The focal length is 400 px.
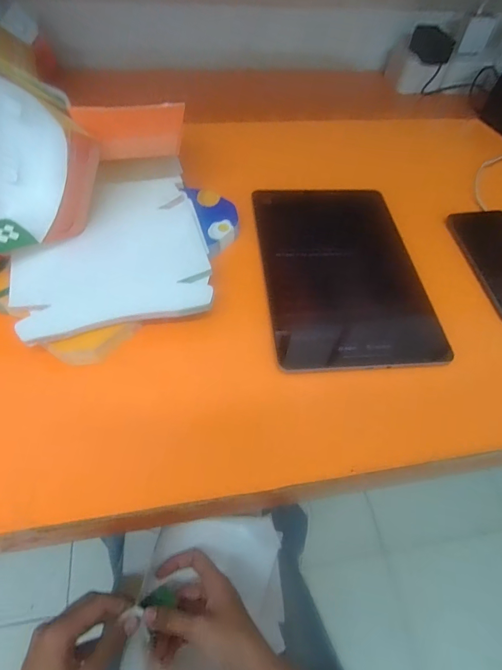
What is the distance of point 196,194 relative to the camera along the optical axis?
449 millimetres

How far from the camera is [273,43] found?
2.341 feet

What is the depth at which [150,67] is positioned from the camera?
68.9cm

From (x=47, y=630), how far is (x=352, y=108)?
85.9cm

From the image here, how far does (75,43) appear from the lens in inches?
24.55

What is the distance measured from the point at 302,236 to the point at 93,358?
25.0 centimetres

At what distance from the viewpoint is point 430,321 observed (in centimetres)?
37.3

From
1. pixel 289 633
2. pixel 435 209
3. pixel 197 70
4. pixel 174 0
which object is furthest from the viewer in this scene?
pixel 197 70

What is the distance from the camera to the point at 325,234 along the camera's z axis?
0.438 metres

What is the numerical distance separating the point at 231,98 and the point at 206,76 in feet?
0.187

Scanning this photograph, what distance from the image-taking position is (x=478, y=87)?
26.11 inches

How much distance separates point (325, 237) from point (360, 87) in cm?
46.2

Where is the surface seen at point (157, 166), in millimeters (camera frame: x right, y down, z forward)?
(-106, -191, 448)

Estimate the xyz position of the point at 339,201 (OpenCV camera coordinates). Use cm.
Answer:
(10.6, -16.0, 47.4)

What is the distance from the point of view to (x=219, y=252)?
420mm

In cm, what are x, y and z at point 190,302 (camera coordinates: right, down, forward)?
(-5.4, -2.9, 35.6)

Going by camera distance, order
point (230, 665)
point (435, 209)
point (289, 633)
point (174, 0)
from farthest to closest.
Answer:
point (174, 0) > point (435, 209) > point (289, 633) > point (230, 665)

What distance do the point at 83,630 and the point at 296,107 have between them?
0.843 metres

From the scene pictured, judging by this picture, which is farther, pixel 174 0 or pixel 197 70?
pixel 197 70

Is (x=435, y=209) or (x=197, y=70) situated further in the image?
(x=197, y=70)

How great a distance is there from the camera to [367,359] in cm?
35.8

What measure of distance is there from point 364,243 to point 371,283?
0.059 metres

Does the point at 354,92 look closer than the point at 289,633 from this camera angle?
No
